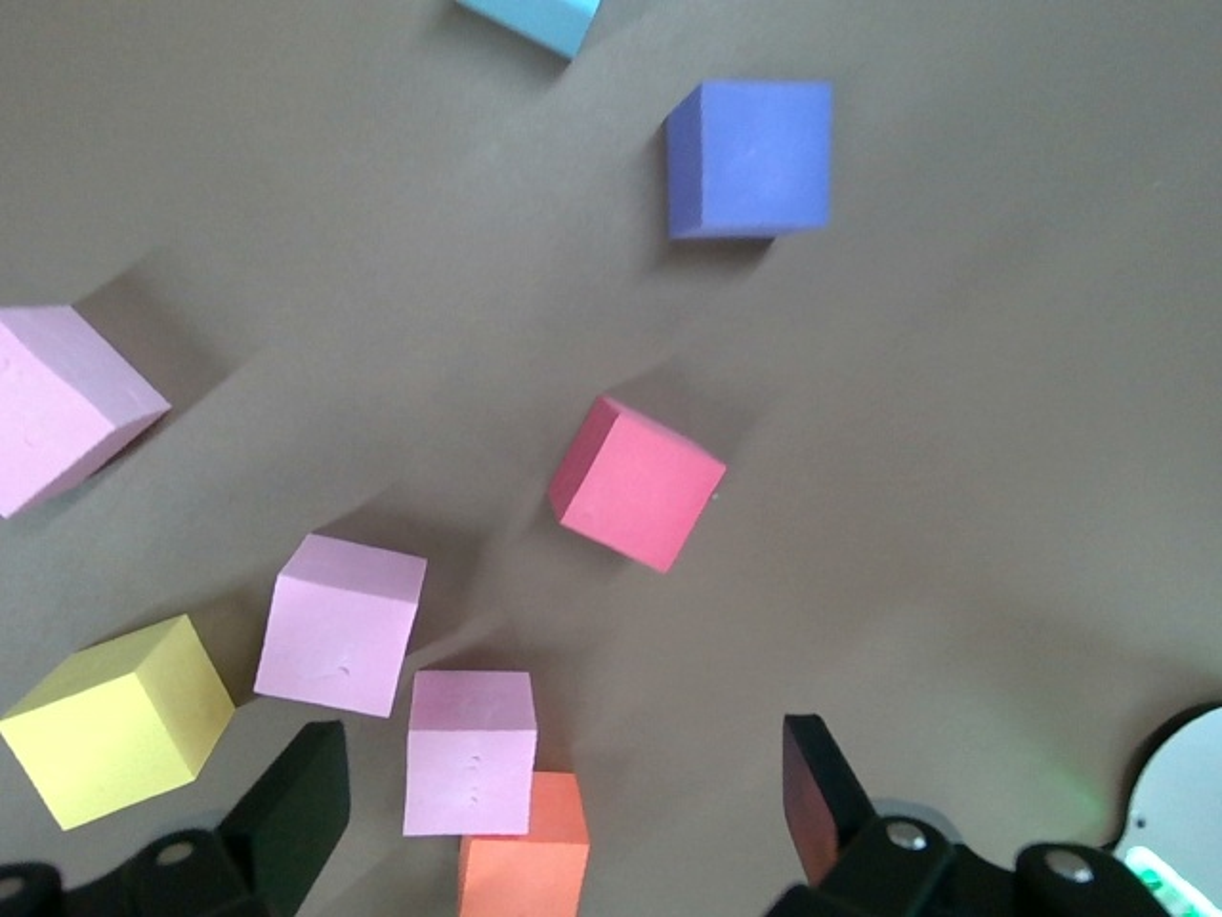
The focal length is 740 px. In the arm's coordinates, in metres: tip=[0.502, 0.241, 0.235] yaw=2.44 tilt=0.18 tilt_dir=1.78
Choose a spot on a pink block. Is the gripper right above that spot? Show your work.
Pink block: at (634, 482)
Going straight down, the gripper lands at: (525, 474)
Offset right in the picture ≈ 0.048 m
Offset up in the picture ≈ 0.008 m
Picture right, in the arm's axes = (cos(yaw), sin(yaw)) = (cos(2.44), sin(2.44)) = (-0.764, 0.645)
Picture up, in the arm's axes = (-sin(yaw), cos(yaw)) = (-0.645, -0.764)
Move = offset right × picture right + offset up × picture up = 0.048 × (-0.764, 0.645) + 0.008 × (-0.645, -0.764) = (-0.042, 0.025) m
Target = tip + move = (0.502, 0.241) + (-0.042, 0.025) = (0.460, 0.266) m
Length of the move = √((-0.042)² + 0.025²) = 0.049 m
Lined up (within 0.02 m)? 0.049 ≥ 0.02, so no
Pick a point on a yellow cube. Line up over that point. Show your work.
Yellow cube: at (121, 726)
Going straight down, the gripper lands at: (525, 474)
Offset right in the picture ≈ -0.184 m
Offset up in the picture ≈ -0.091 m
Picture right, in the arm's axes = (cos(yaw), sin(yaw)) = (cos(2.44), sin(2.44)) = (-0.764, 0.645)
Picture up, in the arm's axes = (-sin(yaw), cos(yaw)) = (-0.645, -0.764)
Move = offset right × picture right + offset up × picture up = -0.184 × (-0.764, 0.645) + (-0.091) × (-0.645, -0.764) = (0.199, -0.049) m
Target = tip + move = (0.502, 0.241) + (0.199, -0.049) = (0.701, 0.192) m
Length of the move = √(0.199² + (-0.049)²) = 0.205 m
Lined up before moving (within 0.02 m)? 0.205 ≥ 0.02, so no
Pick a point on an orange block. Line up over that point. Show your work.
Orange block: at (531, 874)
Going straight down, the gripper lands at: (525, 474)
Offset right in the picture ≈ -0.006 m
Offset up in the picture ≈ -0.200 m
Picture right, in the arm's axes = (cos(yaw), sin(yaw)) = (cos(2.44), sin(2.44)) = (-0.764, 0.645)
Picture up, in the arm's axes = (-sin(yaw), cos(yaw)) = (-0.645, -0.764)
Move = offset right × picture right + offset up × picture up = -0.006 × (-0.764, 0.645) + (-0.200) × (-0.645, -0.764) = (0.134, 0.149) m
Target = tip + move = (0.502, 0.241) + (0.134, 0.149) = (0.636, 0.390) m
Length of the move = √(0.134² + 0.149²) = 0.200 m
Lined up before moving (within 0.02 m)? 0.200 ≥ 0.02, so no
